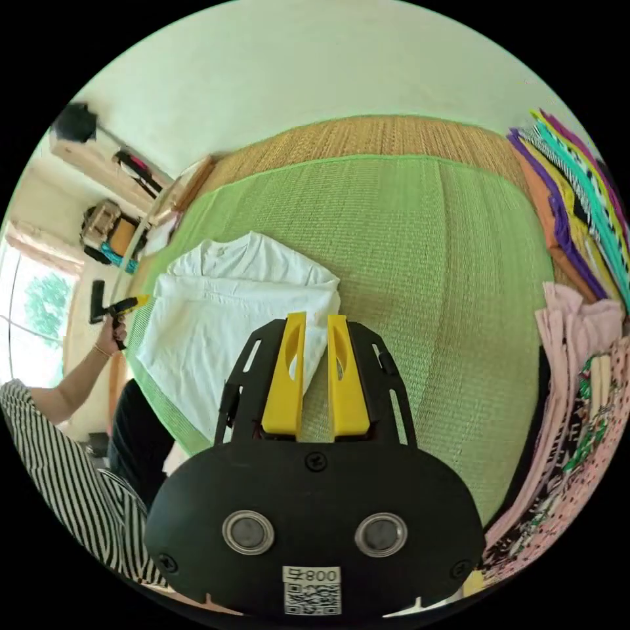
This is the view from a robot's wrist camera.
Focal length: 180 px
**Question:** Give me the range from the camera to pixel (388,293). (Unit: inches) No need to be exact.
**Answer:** 9 in.

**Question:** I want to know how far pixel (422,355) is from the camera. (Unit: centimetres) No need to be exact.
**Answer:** 20 cm.

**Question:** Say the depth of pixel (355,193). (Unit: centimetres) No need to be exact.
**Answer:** 28 cm.

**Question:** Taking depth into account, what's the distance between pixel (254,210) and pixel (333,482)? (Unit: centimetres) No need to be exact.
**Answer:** 47 cm.

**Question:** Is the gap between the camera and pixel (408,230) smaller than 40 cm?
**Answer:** Yes.

